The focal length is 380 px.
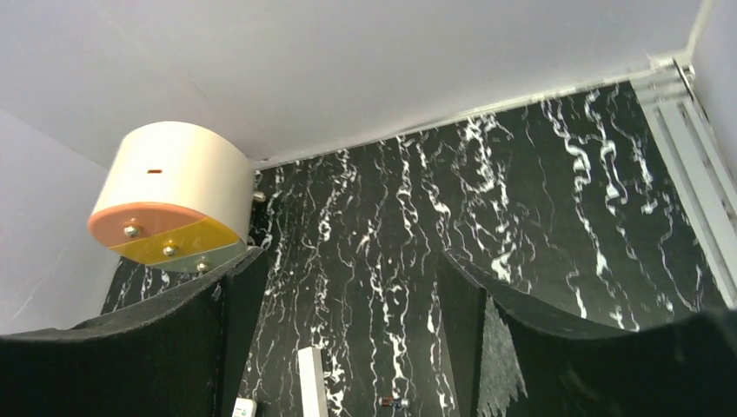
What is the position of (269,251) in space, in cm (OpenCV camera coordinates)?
(-19.2, 7.6, 72.8)

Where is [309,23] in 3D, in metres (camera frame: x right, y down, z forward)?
(-0.090, -0.285, 0.568)

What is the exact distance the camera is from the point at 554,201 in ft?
1.823

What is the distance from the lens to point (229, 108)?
72.7 cm

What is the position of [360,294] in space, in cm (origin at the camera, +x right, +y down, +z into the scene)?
(-1.4, 13.4, 61.2)

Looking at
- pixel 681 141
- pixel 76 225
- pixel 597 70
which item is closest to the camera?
pixel 681 141

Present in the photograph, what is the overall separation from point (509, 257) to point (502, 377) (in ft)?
1.633

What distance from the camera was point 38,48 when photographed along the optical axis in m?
0.626

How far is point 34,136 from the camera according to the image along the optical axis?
79.2cm

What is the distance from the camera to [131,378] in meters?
0.064

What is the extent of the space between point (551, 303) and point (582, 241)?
0.098 meters

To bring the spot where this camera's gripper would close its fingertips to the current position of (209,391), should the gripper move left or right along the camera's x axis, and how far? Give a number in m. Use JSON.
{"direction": "left", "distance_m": 0.033}

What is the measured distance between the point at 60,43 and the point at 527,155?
791 millimetres

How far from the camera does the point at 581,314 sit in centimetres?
47.7

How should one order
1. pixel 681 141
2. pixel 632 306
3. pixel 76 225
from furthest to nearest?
pixel 76 225 > pixel 681 141 > pixel 632 306

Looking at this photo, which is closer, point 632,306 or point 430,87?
point 632,306

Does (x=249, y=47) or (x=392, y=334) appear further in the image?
(x=249, y=47)

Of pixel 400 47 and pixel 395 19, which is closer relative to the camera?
pixel 395 19

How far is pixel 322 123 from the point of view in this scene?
0.750 meters

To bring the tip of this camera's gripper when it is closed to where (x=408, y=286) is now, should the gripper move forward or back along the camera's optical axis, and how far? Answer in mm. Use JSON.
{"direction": "forward", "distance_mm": 437}

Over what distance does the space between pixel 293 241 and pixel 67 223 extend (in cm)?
53.5

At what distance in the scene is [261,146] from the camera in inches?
32.31

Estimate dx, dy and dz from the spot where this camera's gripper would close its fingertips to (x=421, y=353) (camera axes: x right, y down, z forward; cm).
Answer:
(8.3, 18.2, 38.3)

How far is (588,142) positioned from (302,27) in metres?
0.474

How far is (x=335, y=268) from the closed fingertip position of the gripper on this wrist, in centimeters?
51.3

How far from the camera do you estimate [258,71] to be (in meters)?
0.648

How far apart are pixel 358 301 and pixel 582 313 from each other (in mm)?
318
